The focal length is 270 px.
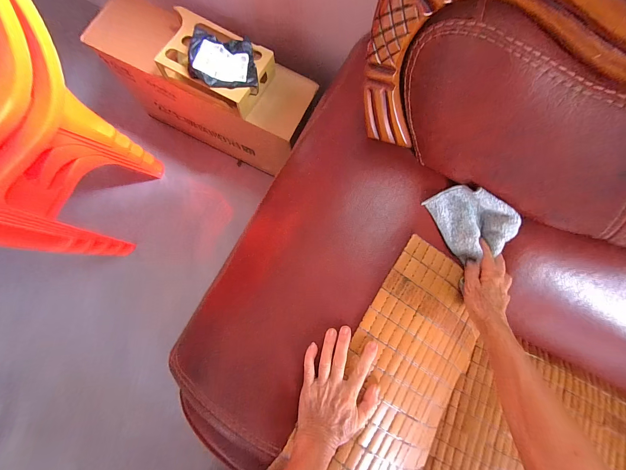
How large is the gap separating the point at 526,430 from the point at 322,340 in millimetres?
245

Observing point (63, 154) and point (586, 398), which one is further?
point (63, 154)

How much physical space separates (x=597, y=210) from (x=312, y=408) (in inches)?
18.72

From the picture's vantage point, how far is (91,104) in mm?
1275

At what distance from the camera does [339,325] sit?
1.334 ft

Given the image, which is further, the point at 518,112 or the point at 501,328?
the point at 501,328

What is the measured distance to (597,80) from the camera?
0.940 feet

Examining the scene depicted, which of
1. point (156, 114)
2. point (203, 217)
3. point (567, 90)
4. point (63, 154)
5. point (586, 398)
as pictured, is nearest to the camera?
point (567, 90)

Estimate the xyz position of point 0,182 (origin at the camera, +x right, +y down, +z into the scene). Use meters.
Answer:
(-0.607, -0.101, 0.530)

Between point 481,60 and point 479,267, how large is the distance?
285mm

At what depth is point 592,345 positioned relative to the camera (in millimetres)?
562

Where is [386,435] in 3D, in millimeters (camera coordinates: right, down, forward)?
(108, 292, 398)

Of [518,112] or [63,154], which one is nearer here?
[518,112]

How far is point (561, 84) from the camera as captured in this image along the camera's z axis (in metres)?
0.299

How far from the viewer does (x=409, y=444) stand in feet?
1.346

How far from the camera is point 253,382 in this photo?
39.5 cm

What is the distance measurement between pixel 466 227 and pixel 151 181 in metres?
1.062

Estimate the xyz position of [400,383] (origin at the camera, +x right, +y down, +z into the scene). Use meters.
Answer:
(0.130, 0.221, 0.406)

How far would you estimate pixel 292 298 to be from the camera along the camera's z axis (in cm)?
41.9

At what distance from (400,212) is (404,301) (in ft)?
0.463

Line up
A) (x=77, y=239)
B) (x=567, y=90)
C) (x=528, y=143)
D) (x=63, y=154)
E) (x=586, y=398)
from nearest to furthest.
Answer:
(x=567, y=90), (x=528, y=143), (x=586, y=398), (x=63, y=154), (x=77, y=239)

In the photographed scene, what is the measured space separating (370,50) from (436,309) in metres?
0.386

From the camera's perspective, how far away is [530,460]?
275 mm
